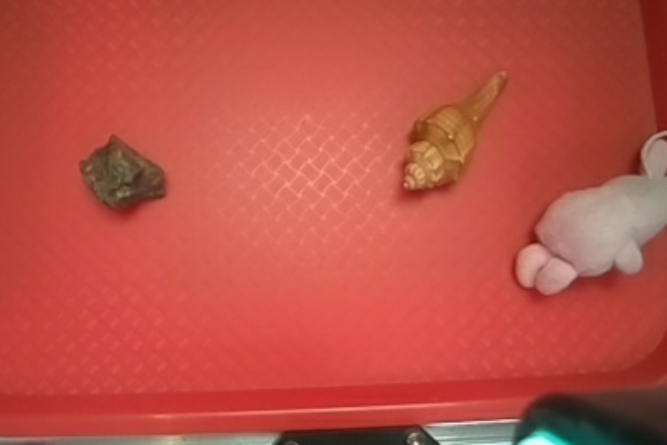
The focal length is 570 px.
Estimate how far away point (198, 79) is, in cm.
29.2
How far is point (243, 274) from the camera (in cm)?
28.6
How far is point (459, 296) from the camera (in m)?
0.289
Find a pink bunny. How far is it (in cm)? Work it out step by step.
Pixel: (607, 220)
Edges: (576, 191), (641, 250)
Size in the image = √((641 - 576)² + (250 - 191)²) = 88 px
Physical size ≈ 4.1 cm
Distance from the camera = focal length · physical size / size in the image = 570 · 4.1 / 88 = 26.6 cm
